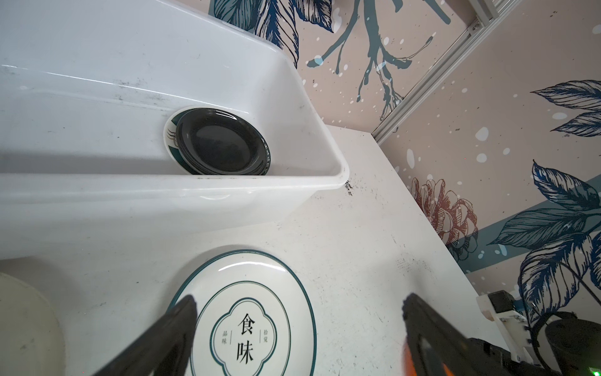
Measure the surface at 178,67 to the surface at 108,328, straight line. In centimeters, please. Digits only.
35.9
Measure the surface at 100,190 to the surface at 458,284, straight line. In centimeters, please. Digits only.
70.3
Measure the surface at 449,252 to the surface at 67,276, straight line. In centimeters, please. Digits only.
84.2
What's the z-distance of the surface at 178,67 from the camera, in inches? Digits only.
14.4
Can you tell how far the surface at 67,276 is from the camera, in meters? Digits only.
0.207
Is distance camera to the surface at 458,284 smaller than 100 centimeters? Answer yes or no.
Yes
